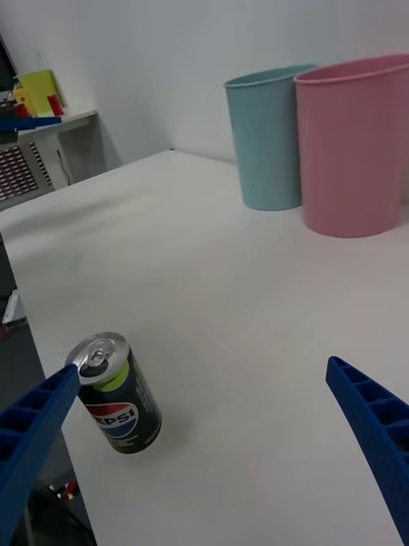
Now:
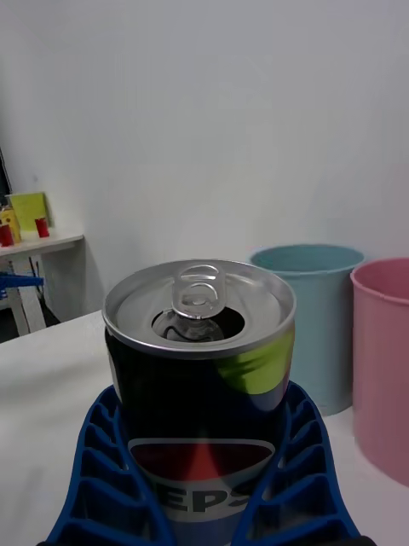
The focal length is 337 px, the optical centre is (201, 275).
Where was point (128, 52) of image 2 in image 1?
out of view
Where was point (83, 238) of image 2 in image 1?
[95, 113]
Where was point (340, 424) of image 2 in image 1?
[292, 214]
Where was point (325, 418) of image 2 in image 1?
[283, 212]
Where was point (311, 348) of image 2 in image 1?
[267, 152]
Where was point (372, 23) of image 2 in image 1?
out of view
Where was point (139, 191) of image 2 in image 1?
[138, 49]
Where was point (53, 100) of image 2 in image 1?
out of view
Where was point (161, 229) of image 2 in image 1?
[162, 87]
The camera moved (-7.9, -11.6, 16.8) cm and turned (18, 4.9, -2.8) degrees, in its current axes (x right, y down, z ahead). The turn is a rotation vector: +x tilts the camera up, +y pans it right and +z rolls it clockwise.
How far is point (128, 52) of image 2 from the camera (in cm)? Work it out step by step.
Match in image 1: out of view, so can't triangulate
Depth by eye ~ 91.2 cm
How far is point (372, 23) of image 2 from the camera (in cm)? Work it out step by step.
Match in image 1: out of view, so can't triangulate
Depth by eye ~ 42.3 cm
